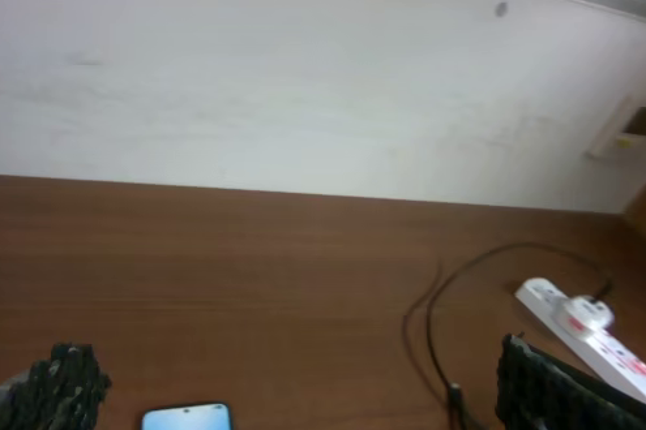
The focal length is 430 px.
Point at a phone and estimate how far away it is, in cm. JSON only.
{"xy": [192, 426], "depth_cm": 36.3}
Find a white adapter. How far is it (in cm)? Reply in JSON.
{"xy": [578, 318], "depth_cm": 54.1}
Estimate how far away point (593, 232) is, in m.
0.849
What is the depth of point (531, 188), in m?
0.828
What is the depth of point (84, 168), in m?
0.578
